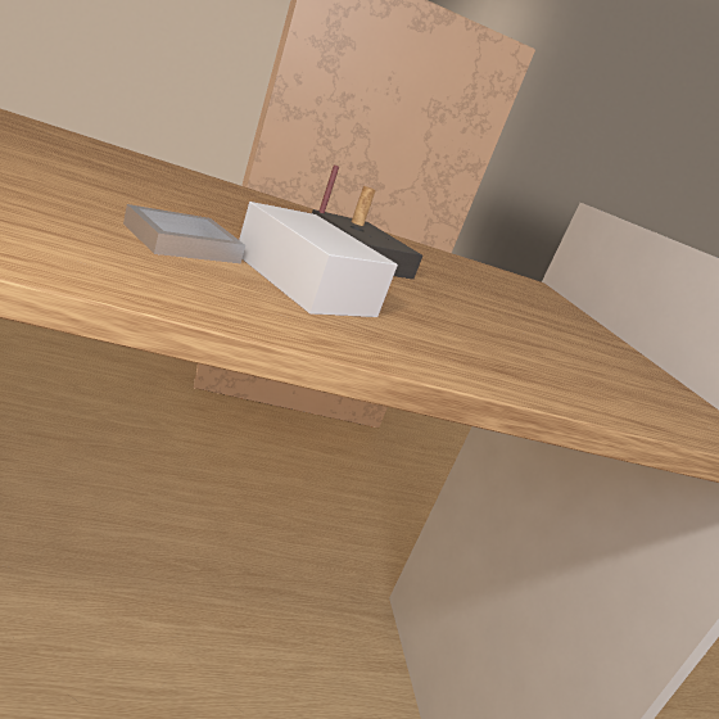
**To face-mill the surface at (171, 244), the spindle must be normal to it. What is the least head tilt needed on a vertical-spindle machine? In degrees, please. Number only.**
90

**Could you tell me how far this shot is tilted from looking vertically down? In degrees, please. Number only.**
69

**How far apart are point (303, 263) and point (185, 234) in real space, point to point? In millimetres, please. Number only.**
121

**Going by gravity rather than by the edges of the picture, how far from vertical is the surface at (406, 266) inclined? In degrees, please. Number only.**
0

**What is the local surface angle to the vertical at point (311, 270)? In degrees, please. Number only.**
0

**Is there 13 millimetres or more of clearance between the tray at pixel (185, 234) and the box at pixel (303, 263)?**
No

